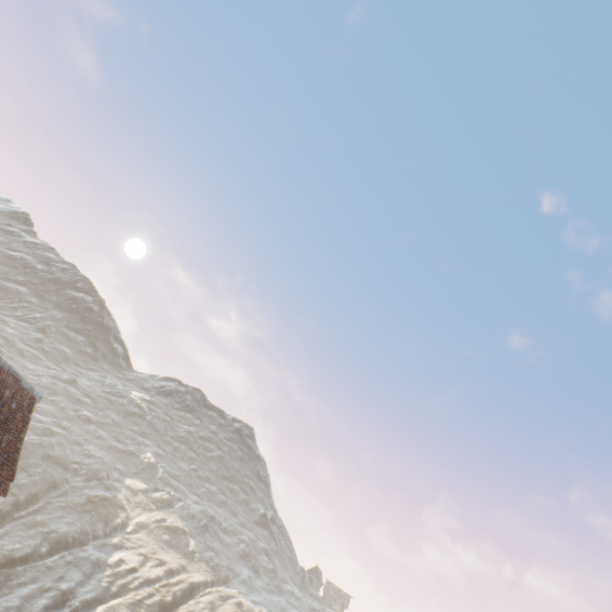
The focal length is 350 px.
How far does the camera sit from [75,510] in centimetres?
3668

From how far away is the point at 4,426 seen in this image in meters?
12.3

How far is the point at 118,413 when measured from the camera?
72455mm

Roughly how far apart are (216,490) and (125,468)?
28166 millimetres

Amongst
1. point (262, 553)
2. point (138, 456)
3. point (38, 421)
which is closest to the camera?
point (38, 421)

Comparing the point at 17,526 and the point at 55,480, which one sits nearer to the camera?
the point at 17,526

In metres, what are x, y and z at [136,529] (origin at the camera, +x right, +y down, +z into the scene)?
(-21.21, 27.98, 41.98)

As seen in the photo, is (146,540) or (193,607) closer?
(193,607)

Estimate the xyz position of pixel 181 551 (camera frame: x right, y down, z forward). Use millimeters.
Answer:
(-16396, 32221, 43885)

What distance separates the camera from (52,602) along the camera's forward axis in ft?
84.5

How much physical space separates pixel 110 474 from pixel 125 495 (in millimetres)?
4465

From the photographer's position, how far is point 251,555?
193ft

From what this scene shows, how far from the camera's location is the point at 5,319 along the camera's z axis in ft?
247

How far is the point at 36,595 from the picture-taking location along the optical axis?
25529mm

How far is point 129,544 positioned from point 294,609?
3215cm

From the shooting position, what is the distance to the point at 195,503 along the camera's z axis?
201 feet

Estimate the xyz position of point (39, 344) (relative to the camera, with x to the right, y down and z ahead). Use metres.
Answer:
(-58.98, 8.72, 75.19)

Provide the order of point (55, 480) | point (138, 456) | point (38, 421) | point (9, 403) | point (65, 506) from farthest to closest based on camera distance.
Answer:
1. point (138, 456)
2. point (38, 421)
3. point (55, 480)
4. point (65, 506)
5. point (9, 403)

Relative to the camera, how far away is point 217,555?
4982 centimetres

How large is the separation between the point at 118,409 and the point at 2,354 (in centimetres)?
2409

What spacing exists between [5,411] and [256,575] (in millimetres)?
58561

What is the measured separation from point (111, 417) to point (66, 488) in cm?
3041

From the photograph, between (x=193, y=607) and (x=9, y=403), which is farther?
(x=193, y=607)
